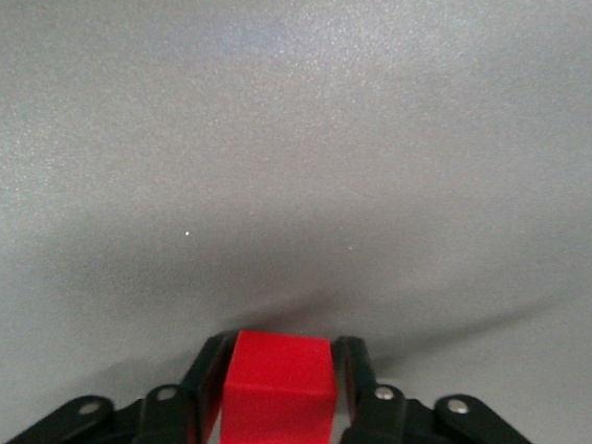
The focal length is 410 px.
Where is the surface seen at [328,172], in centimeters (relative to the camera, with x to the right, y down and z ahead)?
(1.1, -1.7, 13.9)

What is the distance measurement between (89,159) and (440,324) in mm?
137

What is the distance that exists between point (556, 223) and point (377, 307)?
0.071 m

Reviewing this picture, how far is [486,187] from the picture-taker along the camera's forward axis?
0.463 feet

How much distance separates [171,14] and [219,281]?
8.9 centimetres

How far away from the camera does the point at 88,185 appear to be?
138 mm

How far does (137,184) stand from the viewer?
0.453ft

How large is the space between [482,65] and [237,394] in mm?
131

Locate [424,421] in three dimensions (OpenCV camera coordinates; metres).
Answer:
(0.035, 0.054, 0.108)

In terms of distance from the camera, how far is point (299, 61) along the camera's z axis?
0.132m

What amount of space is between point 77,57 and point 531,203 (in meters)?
0.161

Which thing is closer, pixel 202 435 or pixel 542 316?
pixel 202 435

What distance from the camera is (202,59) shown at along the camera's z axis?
0.131m

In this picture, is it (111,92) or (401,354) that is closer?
(111,92)

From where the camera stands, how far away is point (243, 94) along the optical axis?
133 mm

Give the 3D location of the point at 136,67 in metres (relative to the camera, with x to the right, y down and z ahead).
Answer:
(-0.051, -0.050, 0.131)

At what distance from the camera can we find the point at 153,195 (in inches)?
5.47

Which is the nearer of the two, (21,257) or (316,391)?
(316,391)

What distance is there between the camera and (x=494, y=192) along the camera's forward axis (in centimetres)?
14.1

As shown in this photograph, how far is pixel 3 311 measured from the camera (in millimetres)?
145

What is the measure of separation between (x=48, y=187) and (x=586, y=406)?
0.710 ft
